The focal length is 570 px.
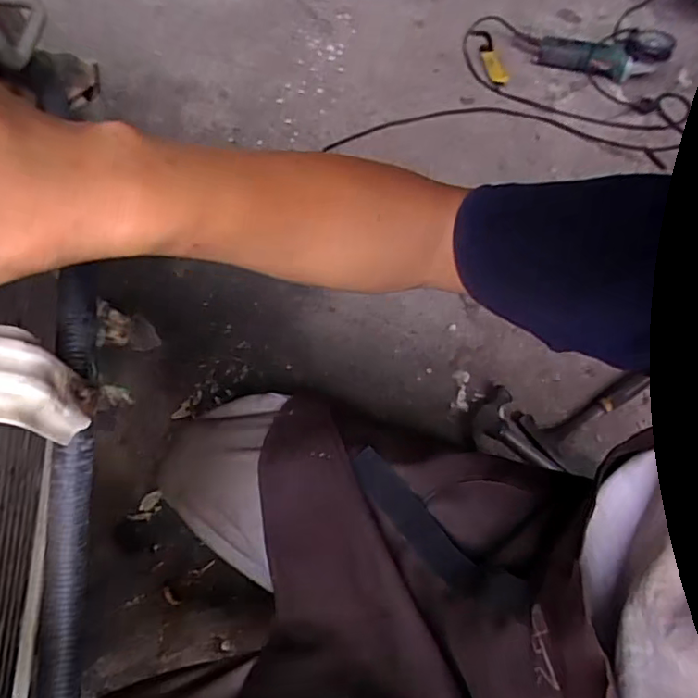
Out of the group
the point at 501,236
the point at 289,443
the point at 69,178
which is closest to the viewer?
the point at 69,178

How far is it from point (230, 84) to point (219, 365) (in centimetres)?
69.6

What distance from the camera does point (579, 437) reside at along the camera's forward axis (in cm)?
88.4

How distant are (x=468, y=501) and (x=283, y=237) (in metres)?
0.346

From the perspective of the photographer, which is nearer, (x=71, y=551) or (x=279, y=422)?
(x=71, y=551)

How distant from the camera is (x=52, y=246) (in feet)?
0.644

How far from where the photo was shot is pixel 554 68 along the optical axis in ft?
4.213

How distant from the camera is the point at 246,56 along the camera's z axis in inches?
52.83

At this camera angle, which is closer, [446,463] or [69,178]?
[69,178]

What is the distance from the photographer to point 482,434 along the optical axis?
0.896 metres

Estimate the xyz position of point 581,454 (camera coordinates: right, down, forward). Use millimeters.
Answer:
(354, 161, 867)

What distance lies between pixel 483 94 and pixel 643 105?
348mm

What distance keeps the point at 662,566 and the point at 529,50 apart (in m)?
1.319

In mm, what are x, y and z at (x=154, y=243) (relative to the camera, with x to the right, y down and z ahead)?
(-77, -42, 226)

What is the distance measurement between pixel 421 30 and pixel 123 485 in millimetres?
1192

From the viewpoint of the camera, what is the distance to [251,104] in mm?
1259

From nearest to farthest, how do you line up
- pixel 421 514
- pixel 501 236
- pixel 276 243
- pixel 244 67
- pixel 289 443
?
pixel 276 243 → pixel 501 236 → pixel 421 514 → pixel 289 443 → pixel 244 67

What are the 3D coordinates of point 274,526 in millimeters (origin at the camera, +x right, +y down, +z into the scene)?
(-75, 178, 572)

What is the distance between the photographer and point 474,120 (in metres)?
1.236

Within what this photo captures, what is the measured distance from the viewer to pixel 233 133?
125.6 centimetres

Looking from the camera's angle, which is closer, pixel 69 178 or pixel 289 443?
pixel 69 178

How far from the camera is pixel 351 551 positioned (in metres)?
0.529
